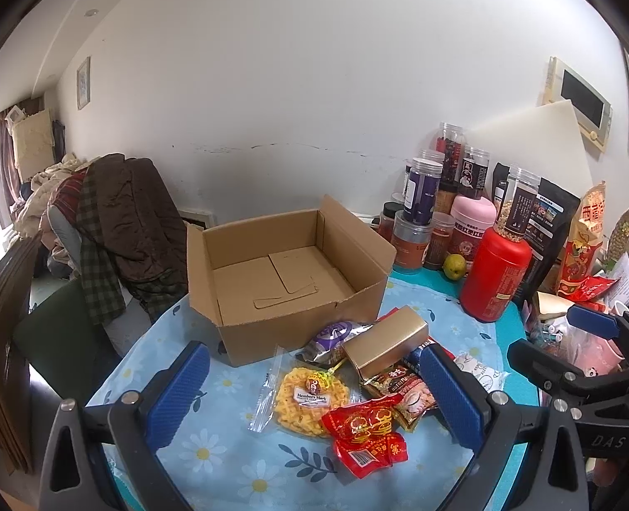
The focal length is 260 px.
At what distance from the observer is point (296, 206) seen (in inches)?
30.40

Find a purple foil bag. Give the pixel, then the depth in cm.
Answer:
(334, 341), 29.6 cm

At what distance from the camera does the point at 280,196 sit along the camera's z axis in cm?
77.8

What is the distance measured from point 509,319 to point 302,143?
2.162 feet

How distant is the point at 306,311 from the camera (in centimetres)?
28.6

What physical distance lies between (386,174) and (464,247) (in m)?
0.27

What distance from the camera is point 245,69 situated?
0.60 metres

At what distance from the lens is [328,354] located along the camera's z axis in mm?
285

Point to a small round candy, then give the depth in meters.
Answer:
(315, 385), 0.238 meters

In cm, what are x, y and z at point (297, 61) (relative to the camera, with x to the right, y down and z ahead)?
(-4.4, -52.3, 53.9)

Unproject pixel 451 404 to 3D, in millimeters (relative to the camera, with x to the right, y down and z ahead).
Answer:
(51, 54, 71)

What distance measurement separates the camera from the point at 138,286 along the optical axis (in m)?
0.68

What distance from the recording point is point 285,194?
76.9cm

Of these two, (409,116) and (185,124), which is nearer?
(409,116)

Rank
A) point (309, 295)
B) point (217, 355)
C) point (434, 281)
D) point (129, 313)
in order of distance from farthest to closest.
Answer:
point (129, 313) → point (434, 281) → point (309, 295) → point (217, 355)

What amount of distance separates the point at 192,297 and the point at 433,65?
2.151ft

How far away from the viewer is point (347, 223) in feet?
1.39

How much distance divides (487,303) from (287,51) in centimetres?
75.7

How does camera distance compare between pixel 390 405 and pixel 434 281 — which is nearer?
pixel 390 405
